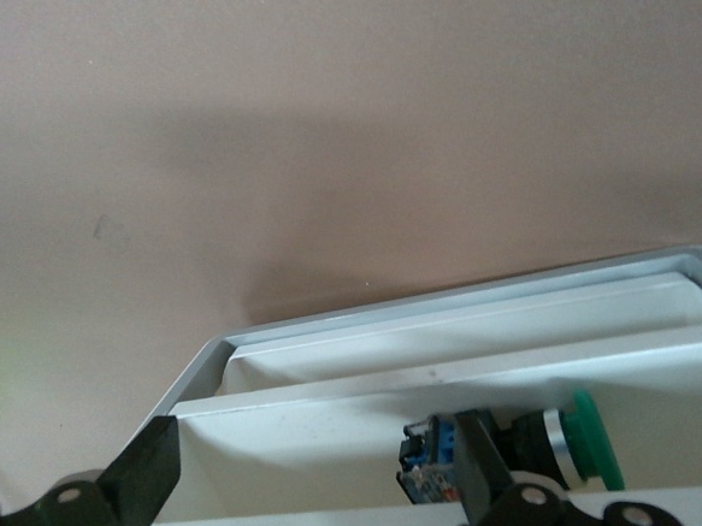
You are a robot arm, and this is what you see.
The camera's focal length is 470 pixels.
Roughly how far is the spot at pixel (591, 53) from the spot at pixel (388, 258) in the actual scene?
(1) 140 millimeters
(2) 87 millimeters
1
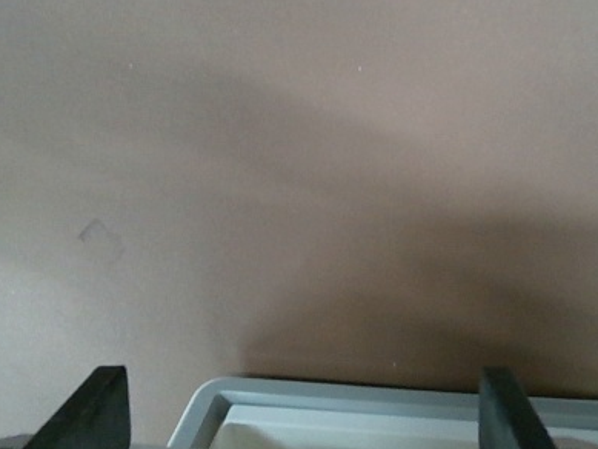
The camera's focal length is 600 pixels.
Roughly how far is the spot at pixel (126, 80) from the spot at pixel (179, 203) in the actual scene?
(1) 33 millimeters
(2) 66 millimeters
2
